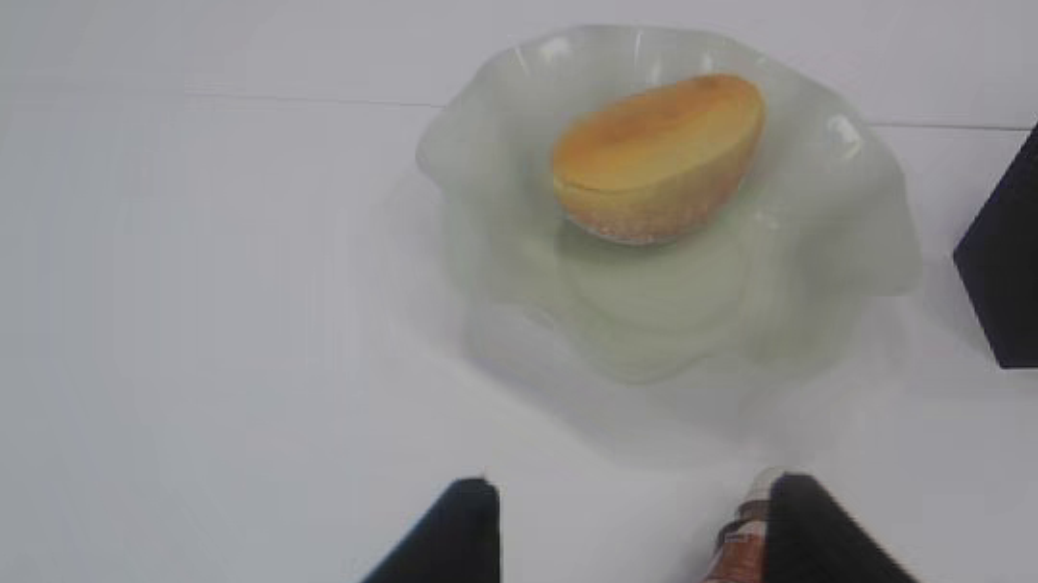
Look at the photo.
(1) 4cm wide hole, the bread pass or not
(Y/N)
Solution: N
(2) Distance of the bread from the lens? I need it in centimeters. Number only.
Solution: 40.3
